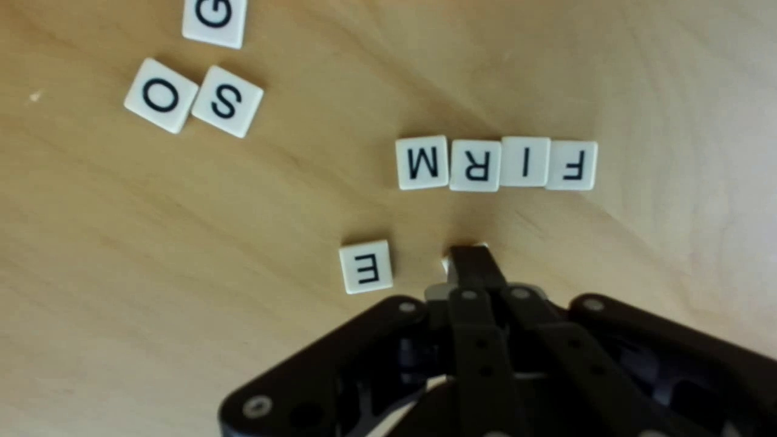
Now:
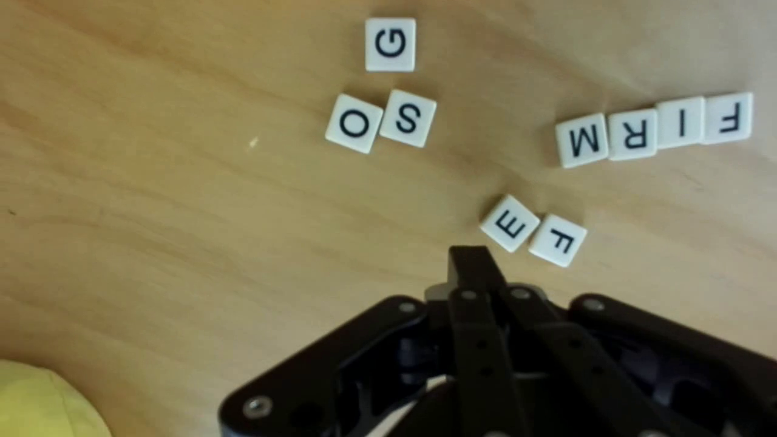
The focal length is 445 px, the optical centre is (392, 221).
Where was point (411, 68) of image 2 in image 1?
[238, 45]
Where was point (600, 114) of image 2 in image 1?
[442, 137]
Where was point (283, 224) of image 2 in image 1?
[61, 200]
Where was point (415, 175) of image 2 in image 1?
[232, 169]
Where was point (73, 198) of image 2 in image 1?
out of view
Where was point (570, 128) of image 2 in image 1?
[409, 147]
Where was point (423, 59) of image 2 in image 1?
[253, 38]
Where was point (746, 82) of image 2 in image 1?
[593, 132]
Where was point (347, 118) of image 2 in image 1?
[152, 87]
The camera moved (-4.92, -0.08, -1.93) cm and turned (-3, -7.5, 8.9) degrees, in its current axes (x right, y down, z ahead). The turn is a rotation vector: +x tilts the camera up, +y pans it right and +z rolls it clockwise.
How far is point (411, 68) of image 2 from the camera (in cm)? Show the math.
Same point in image 1: (238, 45)
Lens distortion: small
Without the rotation = (238, 45) rotated by (3, 7.5, -8.9) degrees = (272, 46)
Disparity in x = 272 − 411 = -139 px
Pixels from centre = 272 − 392 = -120 px
Depth = (focal length × move right − pixels from centre × move ahead) ÷ disparity = (445 × (-4.92) − (-120) × (-1.93)) ÷ (-139) = (-2189.4 − 231.6) ÷ (-139) = -2421 ÷ (-139) = 17.4 cm
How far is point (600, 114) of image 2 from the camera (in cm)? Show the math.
Same point in image 1: (442, 137)
Lens distortion: small
Without the rotation = (442, 137) rotated by (3, 7.5, -8.9) degrees = (487, 99)
Disparity in x = 487 − 600 = -113 px
Pixels from centre = 487 − 392 = 95 px
Depth = (focal length × move right − pixels from centre × move ahead) ÷ disparity = (445 × (-4.92) − 95 × (-1.93)) ÷ (-113) = (-2189.4 − (-183.35)) ÷ (-113) = -2006.05 ÷ (-113) = 17.8 cm
